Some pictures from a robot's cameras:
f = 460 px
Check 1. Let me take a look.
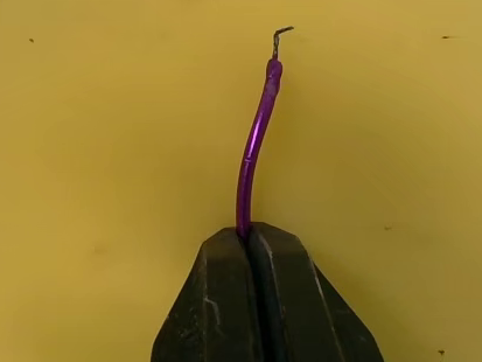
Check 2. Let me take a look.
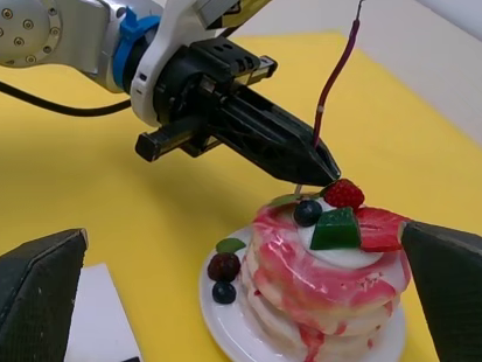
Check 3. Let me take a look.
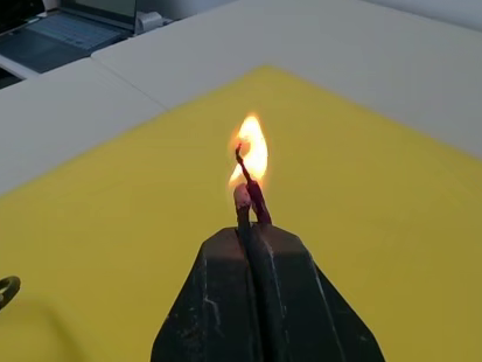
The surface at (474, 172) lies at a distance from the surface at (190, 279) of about 13.7 inches.
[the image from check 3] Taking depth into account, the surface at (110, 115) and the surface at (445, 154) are 12.7 inches apart.
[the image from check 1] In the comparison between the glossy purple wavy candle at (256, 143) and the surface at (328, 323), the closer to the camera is the surface at (328, 323).
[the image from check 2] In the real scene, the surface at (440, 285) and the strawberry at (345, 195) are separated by 5.2 inches, point to point.
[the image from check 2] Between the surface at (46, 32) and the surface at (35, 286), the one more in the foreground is the surface at (35, 286).
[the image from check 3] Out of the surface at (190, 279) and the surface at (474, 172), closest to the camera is the surface at (190, 279).
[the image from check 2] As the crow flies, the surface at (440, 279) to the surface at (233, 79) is 6.9 inches.
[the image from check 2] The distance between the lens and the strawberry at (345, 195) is 8.7 inches.
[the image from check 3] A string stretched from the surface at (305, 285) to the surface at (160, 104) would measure 17.4 inches.
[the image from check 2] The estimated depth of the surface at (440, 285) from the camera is 3.5 inches.
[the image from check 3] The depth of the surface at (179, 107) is 18.9 inches.
